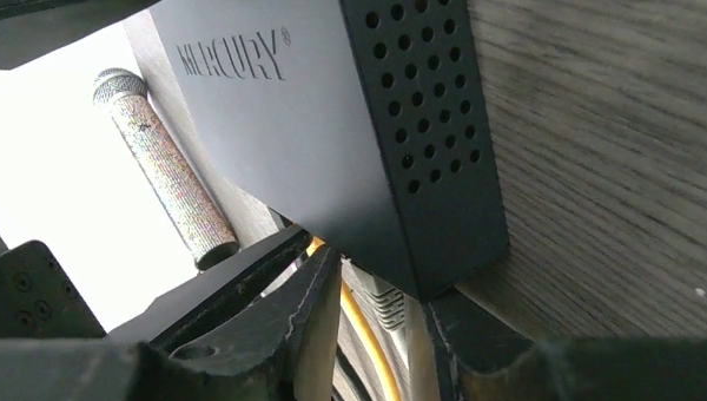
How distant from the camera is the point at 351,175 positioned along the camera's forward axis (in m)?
0.107

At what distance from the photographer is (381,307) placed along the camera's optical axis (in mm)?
143

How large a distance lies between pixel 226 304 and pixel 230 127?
0.062 meters

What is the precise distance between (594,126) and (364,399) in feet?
0.768

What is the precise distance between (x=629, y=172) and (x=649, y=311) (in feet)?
0.084

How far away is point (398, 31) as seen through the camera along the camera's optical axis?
0.088m

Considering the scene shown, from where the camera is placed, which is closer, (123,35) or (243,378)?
(243,378)

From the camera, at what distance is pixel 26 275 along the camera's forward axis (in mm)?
155

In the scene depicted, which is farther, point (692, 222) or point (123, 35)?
point (123, 35)

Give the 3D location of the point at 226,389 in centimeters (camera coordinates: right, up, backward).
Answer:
(-1.2, -1.8, -4.9)

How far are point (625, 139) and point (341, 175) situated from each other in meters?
0.057

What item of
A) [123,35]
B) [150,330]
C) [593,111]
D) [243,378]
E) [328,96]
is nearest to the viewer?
[243,378]

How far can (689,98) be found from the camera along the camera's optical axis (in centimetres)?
6.3

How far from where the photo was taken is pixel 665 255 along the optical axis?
75mm

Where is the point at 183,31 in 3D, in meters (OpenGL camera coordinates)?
(-0.057, 0.057, -0.173)

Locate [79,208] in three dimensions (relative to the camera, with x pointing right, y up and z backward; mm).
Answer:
(-328, -9, -625)

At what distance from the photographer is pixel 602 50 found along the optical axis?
0.070 metres

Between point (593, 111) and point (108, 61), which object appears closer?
point (593, 111)

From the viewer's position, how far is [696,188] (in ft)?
0.219

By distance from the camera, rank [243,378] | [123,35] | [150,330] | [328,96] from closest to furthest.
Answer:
[243,378] → [328,96] → [150,330] → [123,35]

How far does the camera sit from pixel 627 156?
0.074 meters

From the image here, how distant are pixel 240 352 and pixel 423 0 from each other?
65 mm

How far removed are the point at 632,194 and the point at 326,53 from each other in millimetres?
57
